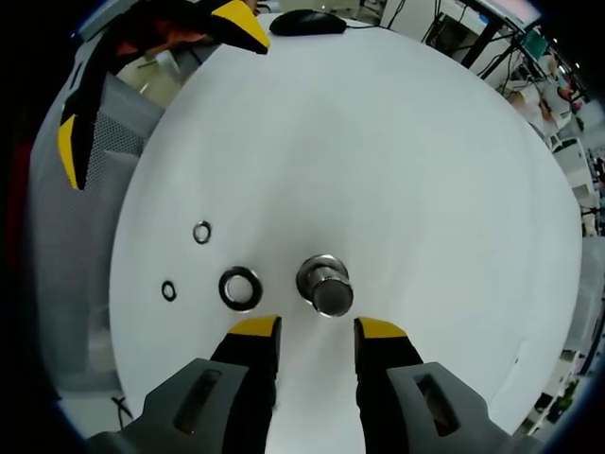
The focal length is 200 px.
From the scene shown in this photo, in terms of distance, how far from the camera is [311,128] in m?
0.160

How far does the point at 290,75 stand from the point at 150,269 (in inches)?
9.66

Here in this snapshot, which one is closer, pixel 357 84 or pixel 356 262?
pixel 356 262

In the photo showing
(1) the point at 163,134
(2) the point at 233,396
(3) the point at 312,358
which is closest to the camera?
(2) the point at 233,396

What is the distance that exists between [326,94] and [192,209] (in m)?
0.167

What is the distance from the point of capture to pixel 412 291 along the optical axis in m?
0.145

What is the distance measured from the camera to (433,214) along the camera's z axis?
0.152m

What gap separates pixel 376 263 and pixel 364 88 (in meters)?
0.177

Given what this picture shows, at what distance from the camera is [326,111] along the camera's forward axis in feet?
0.533

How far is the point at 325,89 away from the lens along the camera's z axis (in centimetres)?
16.6

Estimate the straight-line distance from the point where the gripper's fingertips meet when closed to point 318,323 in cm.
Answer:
1.9

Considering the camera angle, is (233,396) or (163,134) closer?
(233,396)

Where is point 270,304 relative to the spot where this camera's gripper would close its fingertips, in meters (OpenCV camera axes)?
(-0.033, -0.007, 0.018)

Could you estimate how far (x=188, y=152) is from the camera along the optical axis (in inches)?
6.23

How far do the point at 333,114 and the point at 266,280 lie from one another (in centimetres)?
15.5

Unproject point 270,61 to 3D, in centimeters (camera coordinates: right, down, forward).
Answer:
(-4.7, -20.3, 17.3)

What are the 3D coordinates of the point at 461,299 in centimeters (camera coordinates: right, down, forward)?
(14.6, 6.5, 14.4)

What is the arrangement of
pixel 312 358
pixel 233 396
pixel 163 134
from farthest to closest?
pixel 163 134 → pixel 312 358 → pixel 233 396

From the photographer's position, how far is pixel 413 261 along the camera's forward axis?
0.148m

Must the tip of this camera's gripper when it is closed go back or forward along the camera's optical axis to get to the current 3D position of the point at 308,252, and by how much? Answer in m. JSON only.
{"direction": "forward", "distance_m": 0.023}

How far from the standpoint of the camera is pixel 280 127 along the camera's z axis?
0.160m

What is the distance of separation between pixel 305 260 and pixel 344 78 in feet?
0.636

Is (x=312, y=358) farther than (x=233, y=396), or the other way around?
(x=312, y=358)

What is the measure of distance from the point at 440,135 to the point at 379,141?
79 mm

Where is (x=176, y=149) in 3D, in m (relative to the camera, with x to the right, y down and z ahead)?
(-0.136, -0.083, 0.159)

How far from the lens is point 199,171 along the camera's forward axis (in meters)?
0.155

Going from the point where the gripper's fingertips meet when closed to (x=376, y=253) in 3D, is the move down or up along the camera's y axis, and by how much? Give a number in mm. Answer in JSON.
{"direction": "up", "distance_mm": 45}
